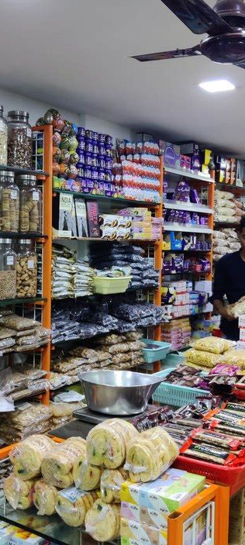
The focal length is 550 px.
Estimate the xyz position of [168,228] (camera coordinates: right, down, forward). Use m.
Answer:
(0.49, -0.47, 5.80)

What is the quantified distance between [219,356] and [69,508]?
178cm

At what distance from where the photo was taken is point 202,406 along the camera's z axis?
7.92ft

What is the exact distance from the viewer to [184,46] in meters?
3.38

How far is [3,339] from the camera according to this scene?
369 cm

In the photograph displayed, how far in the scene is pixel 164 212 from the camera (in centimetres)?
591

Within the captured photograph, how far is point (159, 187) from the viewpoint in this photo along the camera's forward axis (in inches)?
218

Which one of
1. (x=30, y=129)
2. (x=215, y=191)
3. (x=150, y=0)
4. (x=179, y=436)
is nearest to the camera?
(x=179, y=436)

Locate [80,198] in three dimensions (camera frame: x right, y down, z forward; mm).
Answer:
(-366, -645, 4705)

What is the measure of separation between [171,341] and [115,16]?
3776 millimetres

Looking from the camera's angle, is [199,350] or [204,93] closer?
[199,350]

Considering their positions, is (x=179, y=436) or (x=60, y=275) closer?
(x=179, y=436)

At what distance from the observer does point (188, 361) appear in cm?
335

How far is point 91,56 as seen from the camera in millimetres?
3481

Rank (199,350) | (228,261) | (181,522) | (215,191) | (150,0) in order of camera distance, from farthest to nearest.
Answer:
1. (215,191)
2. (228,261)
3. (199,350)
4. (150,0)
5. (181,522)

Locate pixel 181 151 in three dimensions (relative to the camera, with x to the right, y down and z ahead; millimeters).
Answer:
(689, -1427, 6431)

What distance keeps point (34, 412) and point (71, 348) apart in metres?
1.06

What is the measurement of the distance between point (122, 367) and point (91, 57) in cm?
269

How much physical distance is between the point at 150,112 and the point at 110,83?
40.0 inches

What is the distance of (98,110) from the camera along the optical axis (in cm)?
490

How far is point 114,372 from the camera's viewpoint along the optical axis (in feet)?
7.69

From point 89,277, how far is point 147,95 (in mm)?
1566
